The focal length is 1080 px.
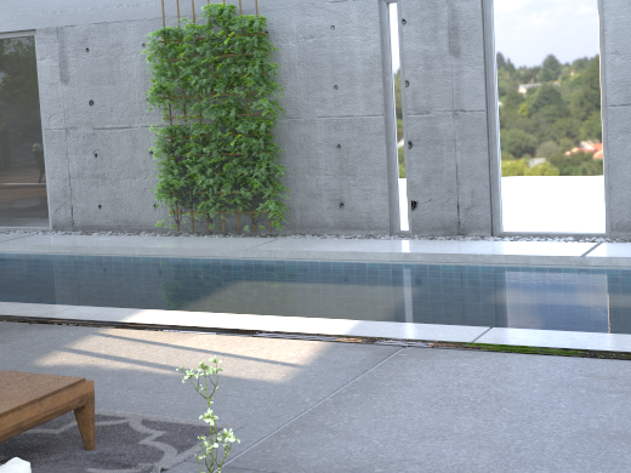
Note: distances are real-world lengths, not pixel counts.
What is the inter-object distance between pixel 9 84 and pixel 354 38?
481 centimetres

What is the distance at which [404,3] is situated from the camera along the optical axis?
10.8 meters

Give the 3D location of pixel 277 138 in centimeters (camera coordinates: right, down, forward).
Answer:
(-42, -107, 1168)

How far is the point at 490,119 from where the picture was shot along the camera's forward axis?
10.6 m

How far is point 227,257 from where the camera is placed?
10939mm

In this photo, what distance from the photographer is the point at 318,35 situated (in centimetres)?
1126

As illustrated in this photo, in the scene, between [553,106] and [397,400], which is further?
[553,106]

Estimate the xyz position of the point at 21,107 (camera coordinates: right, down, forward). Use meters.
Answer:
(-3.66, -1.61, 13.33)

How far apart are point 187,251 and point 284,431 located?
6.20m

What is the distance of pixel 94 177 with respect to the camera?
42.3 ft

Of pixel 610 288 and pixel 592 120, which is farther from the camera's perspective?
pixel 592 120

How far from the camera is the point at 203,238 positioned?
39.0 feet

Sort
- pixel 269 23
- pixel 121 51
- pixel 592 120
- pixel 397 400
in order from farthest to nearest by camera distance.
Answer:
1. pixel 121 51
2. pixel 269 23
3. pixel 592 120
4. pixel 397 400

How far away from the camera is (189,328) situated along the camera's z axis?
296 inches

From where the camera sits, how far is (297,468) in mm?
4696

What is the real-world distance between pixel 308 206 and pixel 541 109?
9.00ft

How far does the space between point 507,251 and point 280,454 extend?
537 cm

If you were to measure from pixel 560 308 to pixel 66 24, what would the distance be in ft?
24.7

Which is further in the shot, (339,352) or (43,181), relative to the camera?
(43,181)

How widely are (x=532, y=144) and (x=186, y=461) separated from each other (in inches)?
256

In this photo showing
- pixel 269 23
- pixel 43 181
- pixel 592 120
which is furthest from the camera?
pixel 43 181

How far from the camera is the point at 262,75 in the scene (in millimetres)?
11435

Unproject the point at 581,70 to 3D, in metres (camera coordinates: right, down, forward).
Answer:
(2.54, -1.58, 10.16)
